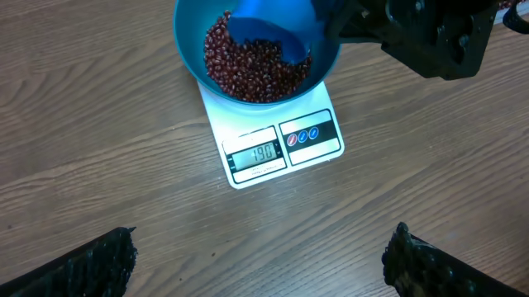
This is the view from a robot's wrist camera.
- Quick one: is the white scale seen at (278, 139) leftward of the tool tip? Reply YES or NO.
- NO
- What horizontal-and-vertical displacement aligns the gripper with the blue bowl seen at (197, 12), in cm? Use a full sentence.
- The in-plane displacement between the gripper axis and the blue bowl amounts to 7.4 cm to the left and 7.8 cm up.
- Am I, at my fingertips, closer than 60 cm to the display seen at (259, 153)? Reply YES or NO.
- YES
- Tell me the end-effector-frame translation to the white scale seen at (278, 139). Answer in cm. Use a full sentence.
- Move 1.6 cm to the right, 6.4 cm down and 23.7 cm forward.
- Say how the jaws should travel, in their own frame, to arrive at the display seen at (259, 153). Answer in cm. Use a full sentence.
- Move 0.6 cm to the left, 8.0 cm down and 22.7 cm forward.
